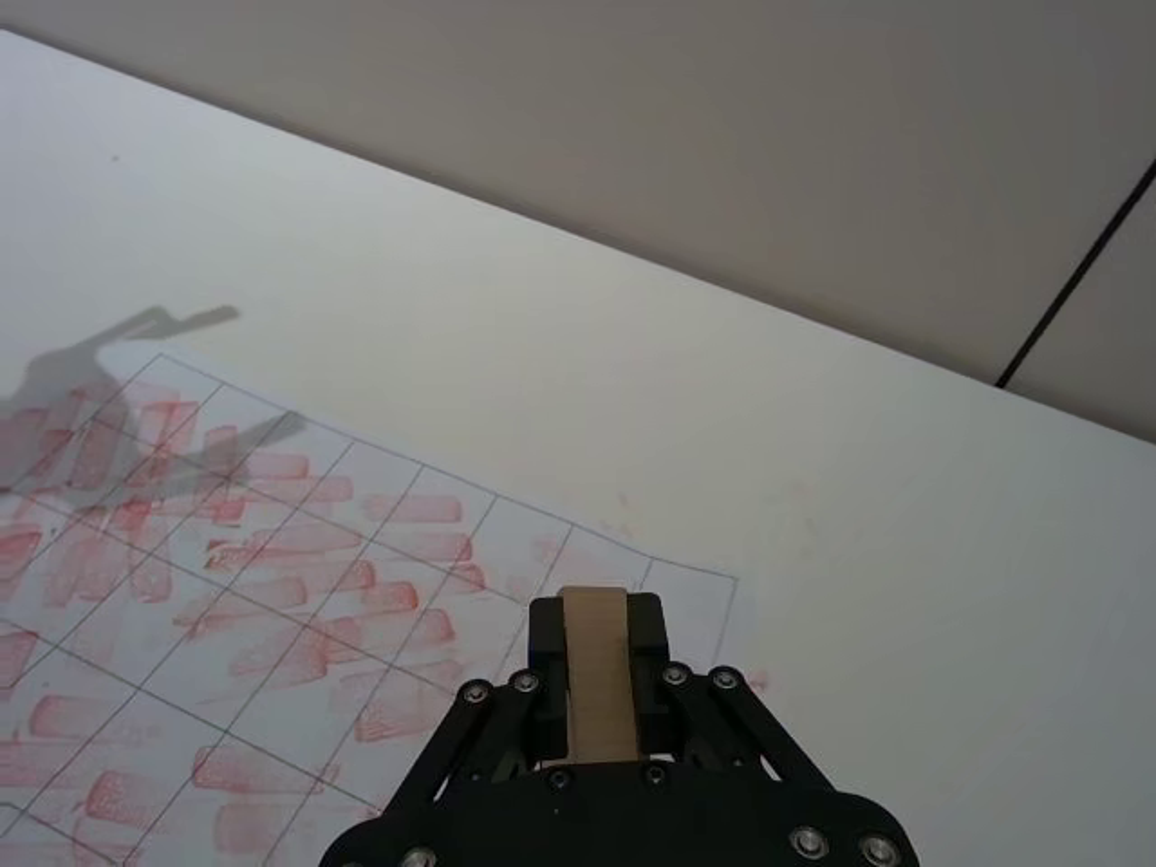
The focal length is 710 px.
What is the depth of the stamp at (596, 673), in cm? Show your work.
Actual size ~ 1.3 cm
Edges: (569, 674), (629, 673)
Size in pixels = sqrt((629 - 569)**2 + (674 - 673)**2) = 60 px
Depth = focal length * actual size / size in pixels = 710 * 1.3 / 60 = 15.4 cm
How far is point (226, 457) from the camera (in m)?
0.272
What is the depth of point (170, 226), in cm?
35.3
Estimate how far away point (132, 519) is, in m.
0.252
